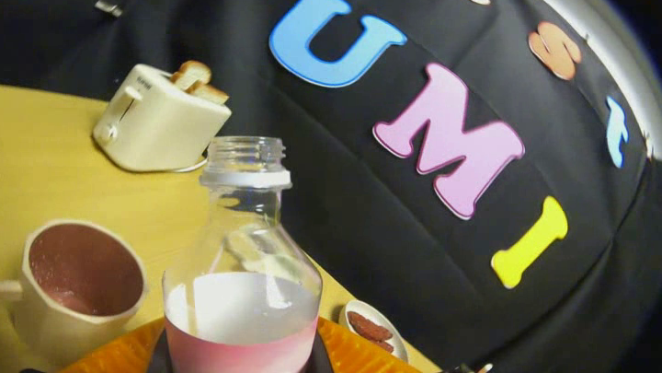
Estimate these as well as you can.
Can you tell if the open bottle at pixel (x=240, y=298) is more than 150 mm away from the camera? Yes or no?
No
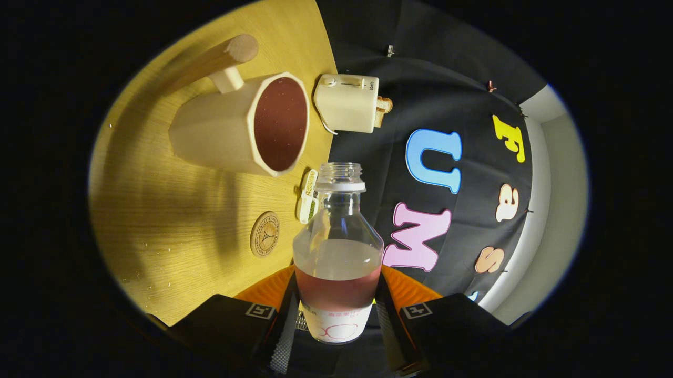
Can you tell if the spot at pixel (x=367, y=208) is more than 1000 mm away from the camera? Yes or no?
No
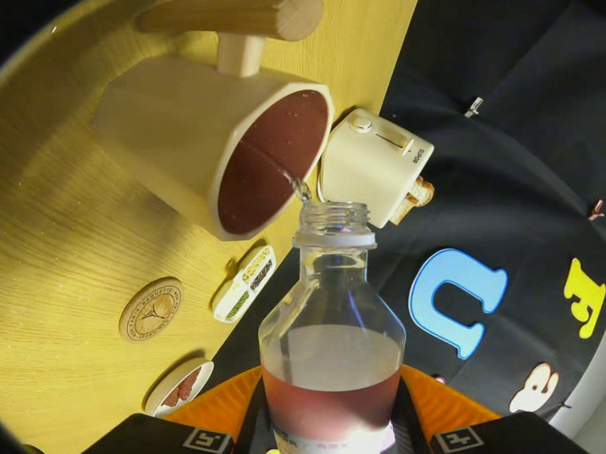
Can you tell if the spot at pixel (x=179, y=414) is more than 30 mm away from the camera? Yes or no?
Yes
